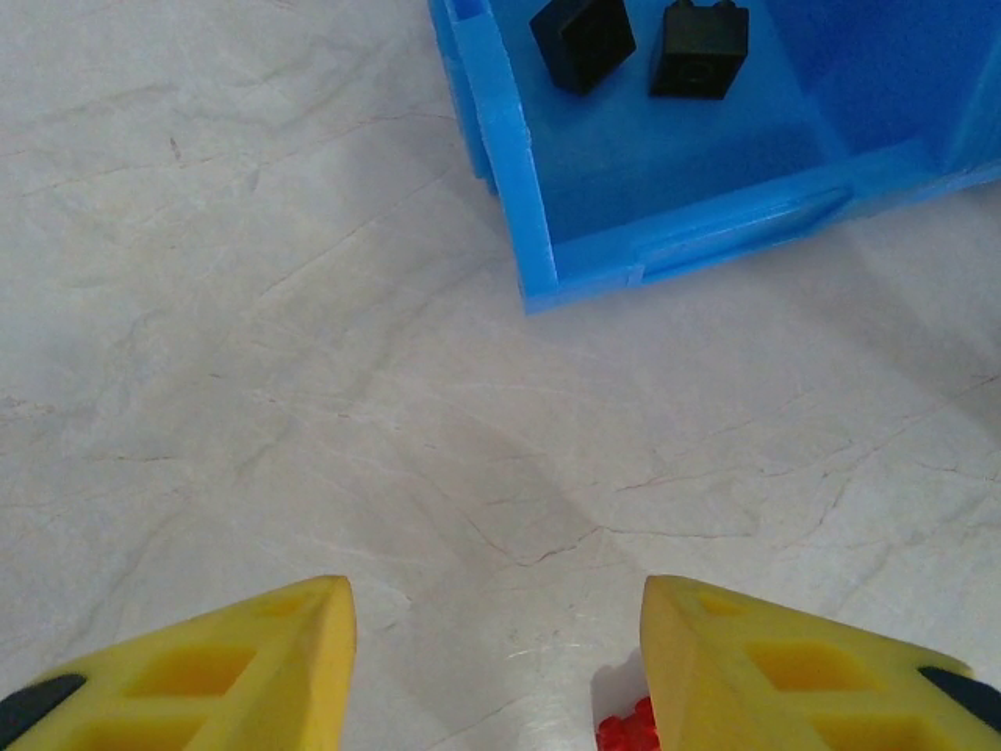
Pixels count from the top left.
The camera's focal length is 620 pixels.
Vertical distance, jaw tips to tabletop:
15.9 centimeters
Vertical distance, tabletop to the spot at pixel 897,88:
5.3 centimeters
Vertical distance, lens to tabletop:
25.5 centimeters
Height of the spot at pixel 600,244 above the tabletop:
5.6 centimeters
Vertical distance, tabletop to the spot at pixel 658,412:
0.0 centimeters
